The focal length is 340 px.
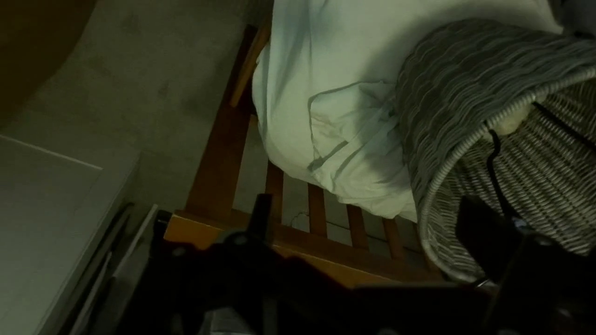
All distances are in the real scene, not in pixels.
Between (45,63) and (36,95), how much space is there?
0.45 m

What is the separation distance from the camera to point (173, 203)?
1867 mm

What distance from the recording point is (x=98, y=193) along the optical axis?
1418 millimetres

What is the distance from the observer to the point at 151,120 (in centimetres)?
149.8

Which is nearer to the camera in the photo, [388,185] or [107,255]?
[388,185]

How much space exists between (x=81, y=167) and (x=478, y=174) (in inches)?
59.47

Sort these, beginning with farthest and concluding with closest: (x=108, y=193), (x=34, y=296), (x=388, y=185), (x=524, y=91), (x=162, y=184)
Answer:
(x=162, y=184)
(x=108, y=193)
(x=34, y=296)
(x=388, y=185)
(x=524, y=91)

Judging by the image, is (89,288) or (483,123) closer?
(483,123)

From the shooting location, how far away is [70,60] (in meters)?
1.31

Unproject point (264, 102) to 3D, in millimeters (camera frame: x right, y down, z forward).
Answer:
(-68, -128, 652)

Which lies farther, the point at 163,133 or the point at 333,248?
the point at 163,133

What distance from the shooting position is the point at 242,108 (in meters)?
0.83

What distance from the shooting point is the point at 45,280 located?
3.812 feet

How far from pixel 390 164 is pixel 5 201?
1.39 meters

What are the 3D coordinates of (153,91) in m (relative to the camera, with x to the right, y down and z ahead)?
(-0.601, -0.316, 1.402)

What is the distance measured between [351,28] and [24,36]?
2.597 ft

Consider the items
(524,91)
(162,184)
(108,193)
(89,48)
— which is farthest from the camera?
(162,184)

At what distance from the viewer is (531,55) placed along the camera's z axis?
301mm

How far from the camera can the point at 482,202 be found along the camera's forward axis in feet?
0.48

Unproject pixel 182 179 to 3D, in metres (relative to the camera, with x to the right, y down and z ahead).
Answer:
(-0.600, 0.054, 1.742)

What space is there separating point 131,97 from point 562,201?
1465mm

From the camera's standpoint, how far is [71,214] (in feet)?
4.33

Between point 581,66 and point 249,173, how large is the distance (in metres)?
1.44
